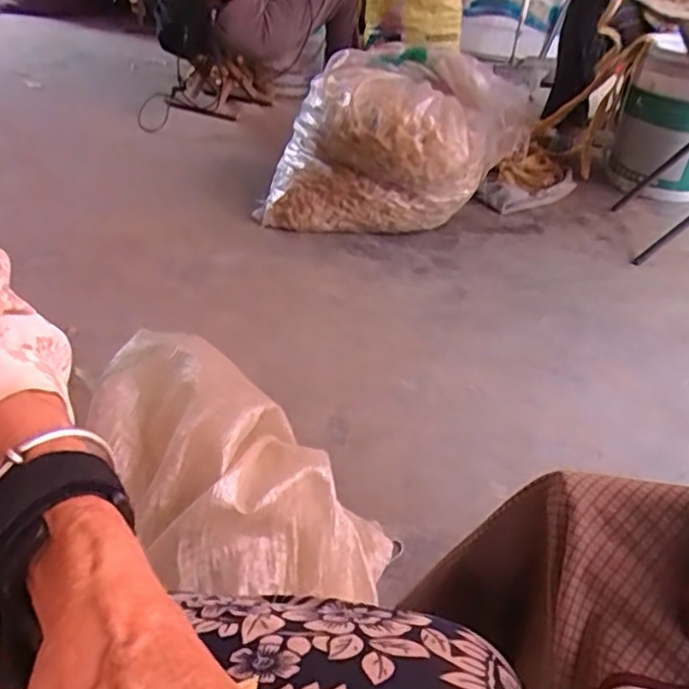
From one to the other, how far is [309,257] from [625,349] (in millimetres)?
668

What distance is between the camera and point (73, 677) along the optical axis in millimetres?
168

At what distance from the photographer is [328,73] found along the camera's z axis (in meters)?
1.471

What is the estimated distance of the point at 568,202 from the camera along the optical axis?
5.516 feet

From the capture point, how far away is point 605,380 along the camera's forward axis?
3.468 ft

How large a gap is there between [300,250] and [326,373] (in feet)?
1.573

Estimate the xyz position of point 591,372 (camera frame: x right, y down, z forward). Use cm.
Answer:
(41.3, 4.7, 107.2)

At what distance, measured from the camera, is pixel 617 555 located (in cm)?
32.6

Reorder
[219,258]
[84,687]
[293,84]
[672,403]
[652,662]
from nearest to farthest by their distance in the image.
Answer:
[84,687]
[652,662]
[672,403]
[219,258]
[293,84]

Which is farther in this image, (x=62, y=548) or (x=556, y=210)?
(x=556, y=210)

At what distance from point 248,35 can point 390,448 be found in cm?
155.9

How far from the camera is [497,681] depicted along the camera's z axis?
29.8 cm

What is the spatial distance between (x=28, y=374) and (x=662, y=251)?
56.73 inches

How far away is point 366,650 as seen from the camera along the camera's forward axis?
29.3 cm

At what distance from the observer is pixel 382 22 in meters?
2.380

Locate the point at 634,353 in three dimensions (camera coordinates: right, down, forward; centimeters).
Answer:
(50.0, 1.5, 110.2)

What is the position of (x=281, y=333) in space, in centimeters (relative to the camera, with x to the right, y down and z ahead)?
(-11.3, -1.9, 114.9)

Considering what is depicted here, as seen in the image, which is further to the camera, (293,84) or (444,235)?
(293,84)

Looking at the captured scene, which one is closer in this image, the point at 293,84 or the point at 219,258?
the point at 219,258

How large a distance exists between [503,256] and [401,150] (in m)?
0.335

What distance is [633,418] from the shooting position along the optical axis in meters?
1.009

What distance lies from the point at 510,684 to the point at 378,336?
81.0cm

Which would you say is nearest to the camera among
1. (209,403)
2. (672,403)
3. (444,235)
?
(209,403)
